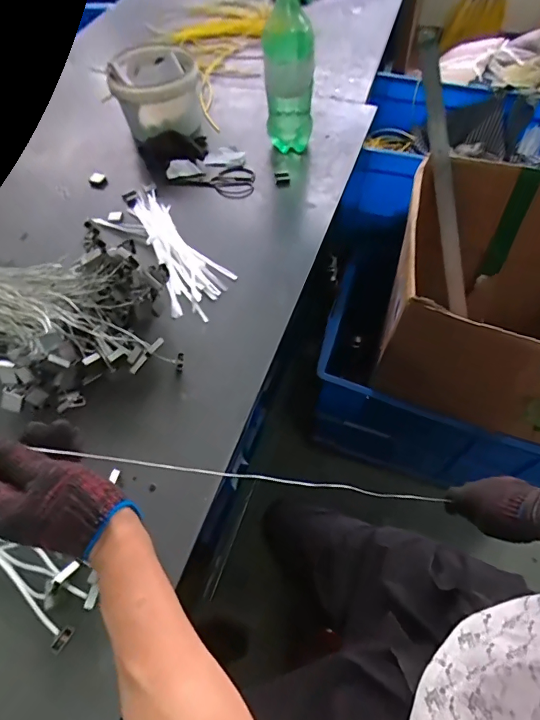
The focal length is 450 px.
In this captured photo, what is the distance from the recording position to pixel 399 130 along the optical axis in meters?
1.114

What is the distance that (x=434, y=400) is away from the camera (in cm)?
96.8

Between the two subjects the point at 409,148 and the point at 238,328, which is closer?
the point at 238,328

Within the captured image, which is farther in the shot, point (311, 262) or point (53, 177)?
point (53, 177)

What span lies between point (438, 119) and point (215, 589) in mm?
1167

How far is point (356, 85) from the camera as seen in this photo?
104.6 centimetres

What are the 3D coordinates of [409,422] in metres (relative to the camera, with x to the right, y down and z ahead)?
(0.334, 0.150, 1.066)

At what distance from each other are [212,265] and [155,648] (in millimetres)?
636

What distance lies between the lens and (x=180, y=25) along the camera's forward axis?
4.100 feet

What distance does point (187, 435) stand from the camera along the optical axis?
0.699 metres

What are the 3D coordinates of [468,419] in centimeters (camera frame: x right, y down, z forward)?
(42.6, 12.9, 95.5)

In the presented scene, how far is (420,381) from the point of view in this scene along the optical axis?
94.0 centimetres

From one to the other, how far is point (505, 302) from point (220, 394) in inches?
33.27

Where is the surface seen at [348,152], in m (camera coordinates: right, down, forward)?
(0.165, -0.434, 0.942)

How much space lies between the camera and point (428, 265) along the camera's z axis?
1.036 m

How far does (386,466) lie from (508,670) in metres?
1.048

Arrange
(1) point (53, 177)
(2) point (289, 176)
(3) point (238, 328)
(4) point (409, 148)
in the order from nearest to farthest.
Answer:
(3) point (238, 328)
(2) point (289, 176)
(1) point (53, 177)
(4) point (409, 148)

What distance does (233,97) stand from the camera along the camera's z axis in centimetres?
101.2

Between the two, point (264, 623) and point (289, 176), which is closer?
point (289, 176)

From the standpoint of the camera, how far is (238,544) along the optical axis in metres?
1.119

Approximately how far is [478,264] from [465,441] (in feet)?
1.430

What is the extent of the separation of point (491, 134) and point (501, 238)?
0.344 m

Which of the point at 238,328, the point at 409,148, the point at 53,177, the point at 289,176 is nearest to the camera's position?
the point at 238,328
